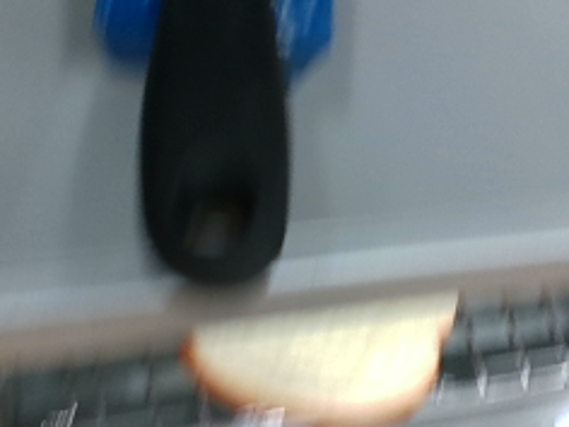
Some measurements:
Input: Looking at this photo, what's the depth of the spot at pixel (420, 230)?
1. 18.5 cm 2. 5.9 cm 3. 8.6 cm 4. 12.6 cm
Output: 1
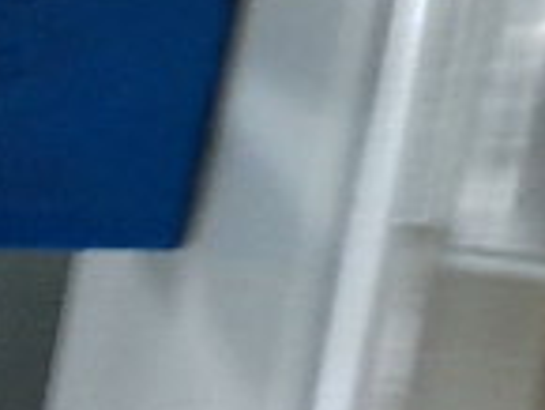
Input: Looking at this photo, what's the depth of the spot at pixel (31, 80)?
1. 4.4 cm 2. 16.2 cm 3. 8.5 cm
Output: 2
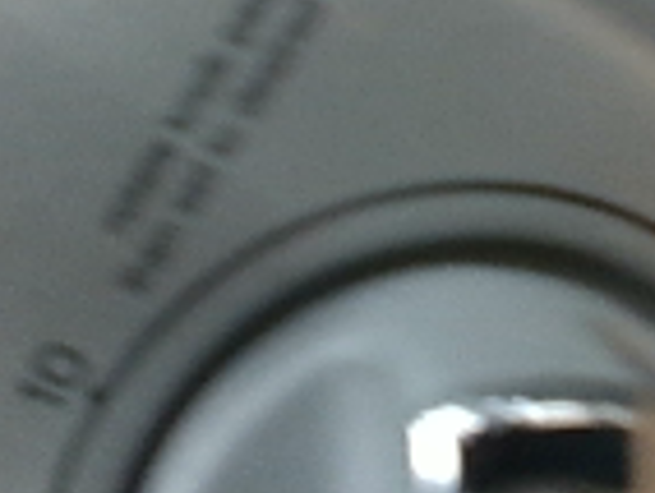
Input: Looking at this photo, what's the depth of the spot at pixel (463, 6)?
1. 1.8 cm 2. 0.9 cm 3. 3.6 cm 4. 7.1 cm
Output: 4
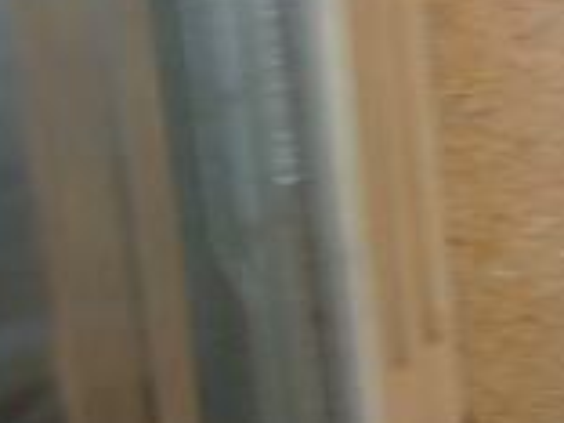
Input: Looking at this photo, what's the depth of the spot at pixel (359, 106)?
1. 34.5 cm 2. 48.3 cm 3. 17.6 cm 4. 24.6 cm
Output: 4
